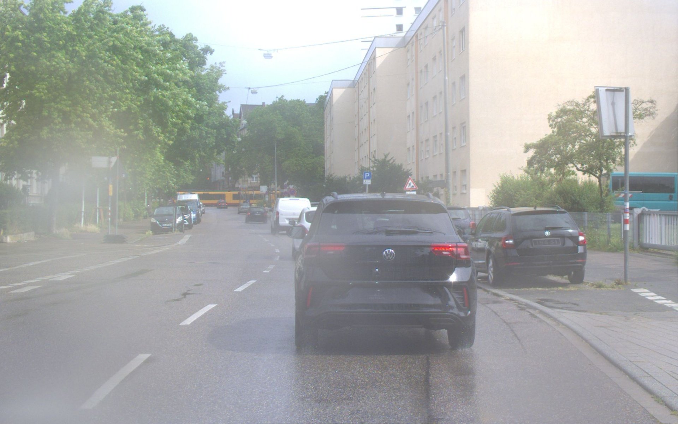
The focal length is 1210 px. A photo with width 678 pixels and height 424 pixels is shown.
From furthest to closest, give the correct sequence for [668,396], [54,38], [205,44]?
1. [205,44]
2. [54,38]
3. [668,396]

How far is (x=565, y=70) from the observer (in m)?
68.7

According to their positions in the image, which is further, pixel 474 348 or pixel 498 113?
pixel 498 113

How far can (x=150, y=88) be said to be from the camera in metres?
51.5

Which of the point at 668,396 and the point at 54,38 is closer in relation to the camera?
the point at 668,396

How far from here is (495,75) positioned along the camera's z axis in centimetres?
6864

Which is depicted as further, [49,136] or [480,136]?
[480,136]

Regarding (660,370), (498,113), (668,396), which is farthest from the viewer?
(498,113)

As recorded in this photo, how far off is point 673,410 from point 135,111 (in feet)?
148

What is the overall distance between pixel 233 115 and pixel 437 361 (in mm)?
66369

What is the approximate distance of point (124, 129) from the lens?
48113 millimetres

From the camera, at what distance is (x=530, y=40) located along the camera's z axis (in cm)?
6869

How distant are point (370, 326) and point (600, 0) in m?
61.0

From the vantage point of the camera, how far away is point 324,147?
36.3 feet

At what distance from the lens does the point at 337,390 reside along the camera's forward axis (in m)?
9.10

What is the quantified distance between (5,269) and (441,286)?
57.1 feet

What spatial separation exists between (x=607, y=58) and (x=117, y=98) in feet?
103

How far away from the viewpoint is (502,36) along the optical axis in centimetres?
6860

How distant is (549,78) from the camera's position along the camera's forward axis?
6872cm

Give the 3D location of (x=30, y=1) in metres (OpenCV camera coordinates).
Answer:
(-12.12, -8.09, 47.91)

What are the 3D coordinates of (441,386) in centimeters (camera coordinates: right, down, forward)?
(95, 161, 1094)

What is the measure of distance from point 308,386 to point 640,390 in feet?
9.38

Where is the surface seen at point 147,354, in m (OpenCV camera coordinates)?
(-1.81, 1.39, 11.58)
